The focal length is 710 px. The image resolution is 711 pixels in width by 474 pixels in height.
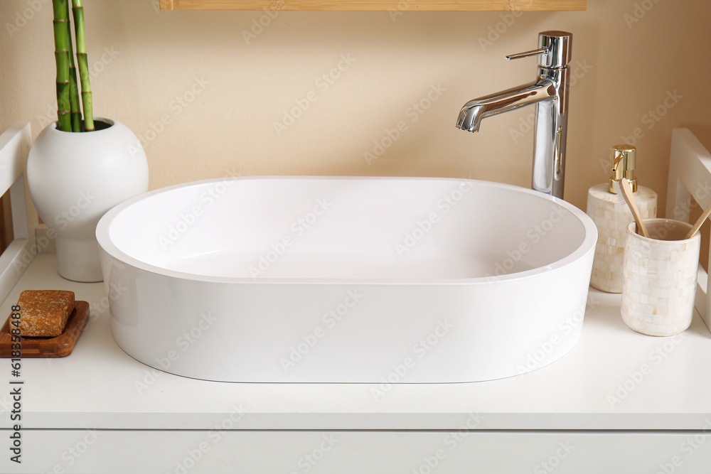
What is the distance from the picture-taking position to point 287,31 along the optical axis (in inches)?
41.9

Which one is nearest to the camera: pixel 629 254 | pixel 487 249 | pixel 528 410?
pixel 528 410

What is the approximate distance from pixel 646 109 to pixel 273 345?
70 centimetres

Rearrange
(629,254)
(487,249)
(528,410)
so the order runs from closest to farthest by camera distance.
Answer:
(528,410), (629,254), (487,249)

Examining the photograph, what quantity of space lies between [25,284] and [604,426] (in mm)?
786

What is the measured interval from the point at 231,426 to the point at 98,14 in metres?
0.66

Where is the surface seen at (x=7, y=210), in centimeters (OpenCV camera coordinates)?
(-56, -4, 115)

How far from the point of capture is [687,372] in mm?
805

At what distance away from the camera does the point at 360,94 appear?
1.10m

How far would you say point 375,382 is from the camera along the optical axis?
2.55ft

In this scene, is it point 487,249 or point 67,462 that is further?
point 487,249

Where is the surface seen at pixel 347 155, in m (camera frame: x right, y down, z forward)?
(-0.01, -0.13, 1.13)

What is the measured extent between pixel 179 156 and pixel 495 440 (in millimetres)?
671

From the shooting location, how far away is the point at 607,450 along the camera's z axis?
2.44ft

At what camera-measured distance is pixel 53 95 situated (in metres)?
1.09

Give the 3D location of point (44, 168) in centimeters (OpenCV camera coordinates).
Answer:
(-42, -9, 96)

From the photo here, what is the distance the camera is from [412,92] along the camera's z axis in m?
1.10

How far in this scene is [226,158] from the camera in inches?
44.8

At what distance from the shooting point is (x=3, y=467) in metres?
0.75

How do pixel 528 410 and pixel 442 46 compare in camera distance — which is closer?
pixel 528 410

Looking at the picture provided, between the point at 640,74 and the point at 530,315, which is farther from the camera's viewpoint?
the point at 640,74

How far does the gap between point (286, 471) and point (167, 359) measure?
0.59ft

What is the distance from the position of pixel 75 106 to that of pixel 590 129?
76cm
